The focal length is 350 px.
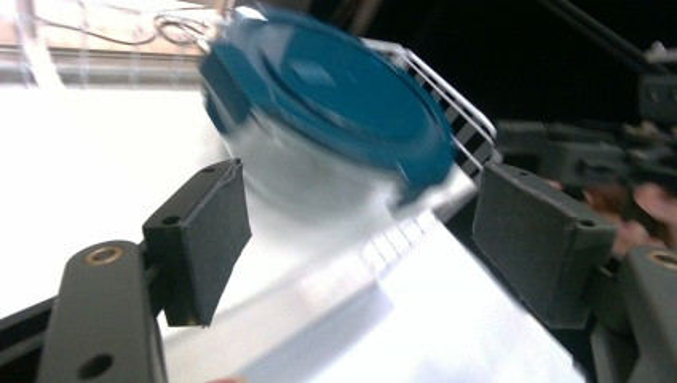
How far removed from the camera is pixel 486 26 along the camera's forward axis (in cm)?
102.1

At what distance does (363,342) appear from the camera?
40.2 centimetres

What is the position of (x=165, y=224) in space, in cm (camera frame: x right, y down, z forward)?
(-3.7, 0.7, 7.3)

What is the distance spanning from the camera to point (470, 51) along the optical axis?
3.511 feet

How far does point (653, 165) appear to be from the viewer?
0.203 m

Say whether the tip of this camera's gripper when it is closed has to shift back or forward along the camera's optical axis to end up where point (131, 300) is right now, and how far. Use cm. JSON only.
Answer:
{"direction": "back", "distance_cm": 5.0}

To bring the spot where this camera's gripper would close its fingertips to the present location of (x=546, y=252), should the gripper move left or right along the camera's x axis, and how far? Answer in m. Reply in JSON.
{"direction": "right", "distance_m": 0.042}

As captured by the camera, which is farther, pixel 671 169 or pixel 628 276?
pixel 671 169

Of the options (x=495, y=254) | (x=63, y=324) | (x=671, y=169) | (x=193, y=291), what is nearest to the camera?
(x=63, y=324)

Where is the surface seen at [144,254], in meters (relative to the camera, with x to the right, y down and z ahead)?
(-0.041, 0.013, 0.072)

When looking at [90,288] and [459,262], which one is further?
[459,262]

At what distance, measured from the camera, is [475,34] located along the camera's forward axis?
104.8 cm

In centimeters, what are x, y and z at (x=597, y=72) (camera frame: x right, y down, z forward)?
(66.5, -30.6, 88.1)

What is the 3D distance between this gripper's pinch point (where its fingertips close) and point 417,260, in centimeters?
46.1

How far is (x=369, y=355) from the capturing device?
1.297ft

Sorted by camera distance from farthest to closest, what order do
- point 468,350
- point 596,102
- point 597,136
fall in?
point 596,102
point 468,350
point 597,136

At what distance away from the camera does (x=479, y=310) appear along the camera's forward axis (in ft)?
1.732

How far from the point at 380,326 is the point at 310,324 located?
0.102 metres

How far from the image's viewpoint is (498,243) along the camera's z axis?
9.4cm

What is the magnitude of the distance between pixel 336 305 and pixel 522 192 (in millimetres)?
345

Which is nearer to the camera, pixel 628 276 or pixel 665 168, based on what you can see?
pixel 628 276

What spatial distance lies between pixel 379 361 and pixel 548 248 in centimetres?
36.7

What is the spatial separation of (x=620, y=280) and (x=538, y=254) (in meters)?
0.016

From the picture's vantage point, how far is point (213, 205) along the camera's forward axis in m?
0.084

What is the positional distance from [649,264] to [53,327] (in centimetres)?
10.1

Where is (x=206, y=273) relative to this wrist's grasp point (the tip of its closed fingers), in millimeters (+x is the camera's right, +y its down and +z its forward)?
(-35, 24, -28)

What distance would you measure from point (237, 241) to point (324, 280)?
1.083 feet
